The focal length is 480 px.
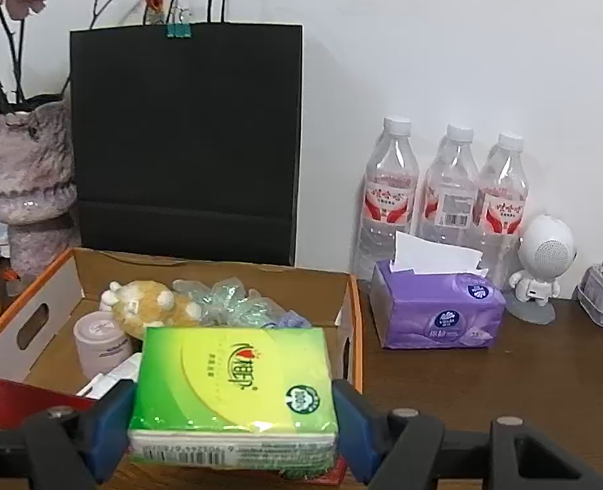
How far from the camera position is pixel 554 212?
0.610m

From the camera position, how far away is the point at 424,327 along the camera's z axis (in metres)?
0.505

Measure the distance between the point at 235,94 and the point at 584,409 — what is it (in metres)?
0.495

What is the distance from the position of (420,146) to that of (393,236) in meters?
0.123

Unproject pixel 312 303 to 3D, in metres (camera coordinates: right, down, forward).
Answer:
(0.013, 0.065, 0.533)

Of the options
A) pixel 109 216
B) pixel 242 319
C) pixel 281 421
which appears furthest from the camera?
pixel 109 216

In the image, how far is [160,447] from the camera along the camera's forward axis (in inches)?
4.62

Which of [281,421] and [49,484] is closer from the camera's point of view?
[49,484]

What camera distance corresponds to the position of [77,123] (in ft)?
1.584

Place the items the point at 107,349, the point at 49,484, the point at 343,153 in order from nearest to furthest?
the point at 49,484 < the point at 107,349 < the point at 343,153

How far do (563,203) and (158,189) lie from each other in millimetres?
532

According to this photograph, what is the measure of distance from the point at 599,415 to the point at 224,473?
15.71 inches

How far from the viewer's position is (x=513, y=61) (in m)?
0.533

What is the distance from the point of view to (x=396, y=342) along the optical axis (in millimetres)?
512

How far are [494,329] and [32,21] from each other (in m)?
0.714

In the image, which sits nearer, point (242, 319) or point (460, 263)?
point (242, 319)

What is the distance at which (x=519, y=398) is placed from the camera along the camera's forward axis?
0.455 meters

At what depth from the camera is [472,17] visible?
1.691 feet

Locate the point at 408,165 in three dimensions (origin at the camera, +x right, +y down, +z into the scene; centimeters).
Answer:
(12.8, -9.4, 55.7)

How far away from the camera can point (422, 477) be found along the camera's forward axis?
0.230 ft

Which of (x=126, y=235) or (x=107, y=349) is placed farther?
(x=126, y=235)

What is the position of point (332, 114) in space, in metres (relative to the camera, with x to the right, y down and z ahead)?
(0.041, -0.161, 0.583)
